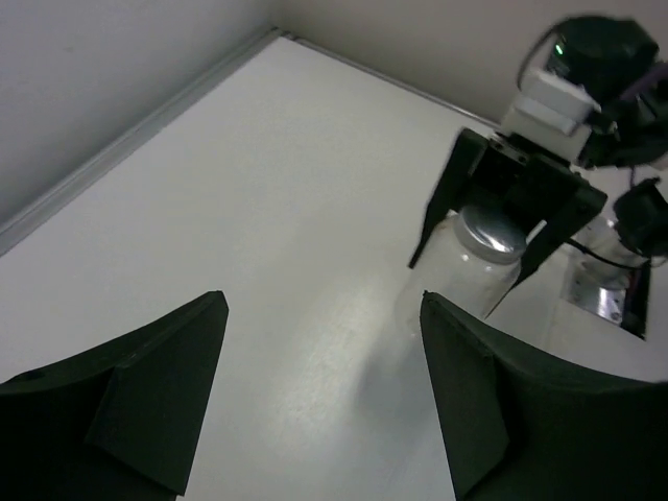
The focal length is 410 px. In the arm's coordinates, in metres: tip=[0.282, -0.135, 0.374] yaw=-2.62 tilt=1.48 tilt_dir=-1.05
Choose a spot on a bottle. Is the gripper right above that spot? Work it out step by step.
Bottle: pixel (470, 263)
Where the gripper would land: (311, 458)
Error right in the image ≈ 0.106 m
Error up in the image ≈ 0.087 m
Image right, in the arm's axes = (cos(yaw), sin(yaw)) = (cos(-2.62), sin(-2.62)) = (-0.867, -0.498)
Image up, in the arm's axes = (-sin(yaw), cos(yaw)) = (0.498, -0.867)
Move = error right · image right + error up · image up = 0.106 · (-0.867, -0.498) + 0.087 · (0.498, -0.867) = (-0.049, -0.128) m
New position = tip + move = (0.282, -0.135) + (-0.049, -0.128) = (0.233, -0.263) m
Distance to move = √((-0.049)² + (-0.128)²) = 0.137 m
Lined up (within 0.02 m)? 0.137 ≥ 0.02, so no
